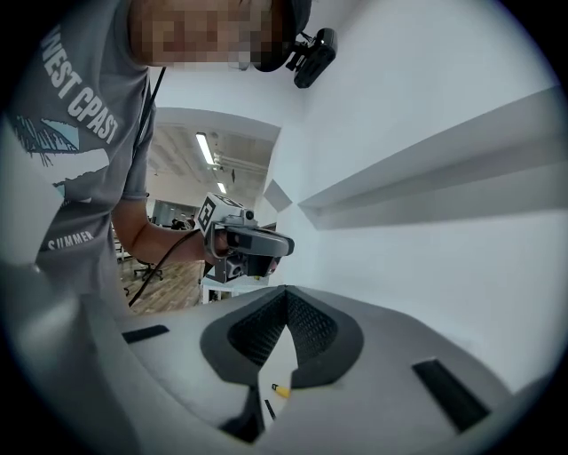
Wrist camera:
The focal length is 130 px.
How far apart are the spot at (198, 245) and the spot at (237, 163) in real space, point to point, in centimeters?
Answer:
about 302.3cm
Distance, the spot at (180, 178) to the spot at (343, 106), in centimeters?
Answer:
about 745.9cm
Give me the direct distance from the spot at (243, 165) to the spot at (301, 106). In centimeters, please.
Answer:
about 215.6cm
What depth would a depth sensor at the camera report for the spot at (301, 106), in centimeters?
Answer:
about 100.5cm
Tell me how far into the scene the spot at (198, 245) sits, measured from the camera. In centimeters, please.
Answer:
about 24.4cm
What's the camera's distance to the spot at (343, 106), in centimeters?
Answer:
about 44.7cm
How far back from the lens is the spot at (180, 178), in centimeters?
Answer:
about 534.0cm
